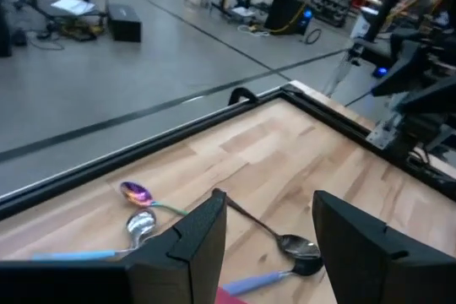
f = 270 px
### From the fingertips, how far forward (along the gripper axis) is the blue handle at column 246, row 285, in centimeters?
Around 18.2 centimetres.

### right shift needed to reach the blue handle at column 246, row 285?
Nope.

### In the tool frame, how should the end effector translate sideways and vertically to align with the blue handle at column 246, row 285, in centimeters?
Left by 1.0 centimetres; down by 23.0 centimetres.

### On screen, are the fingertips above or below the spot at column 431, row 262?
Above.

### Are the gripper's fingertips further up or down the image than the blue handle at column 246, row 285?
Up.

